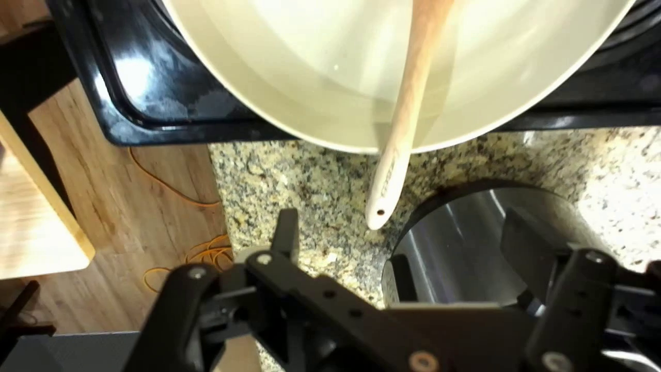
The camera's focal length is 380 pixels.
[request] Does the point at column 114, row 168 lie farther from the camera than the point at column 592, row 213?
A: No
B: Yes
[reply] B
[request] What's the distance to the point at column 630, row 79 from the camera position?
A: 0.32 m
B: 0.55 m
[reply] A
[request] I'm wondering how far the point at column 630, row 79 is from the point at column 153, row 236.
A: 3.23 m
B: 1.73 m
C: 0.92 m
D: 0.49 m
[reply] B
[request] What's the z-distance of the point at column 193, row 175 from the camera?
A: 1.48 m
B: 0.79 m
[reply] A
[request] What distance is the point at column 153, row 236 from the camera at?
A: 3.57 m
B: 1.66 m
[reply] B
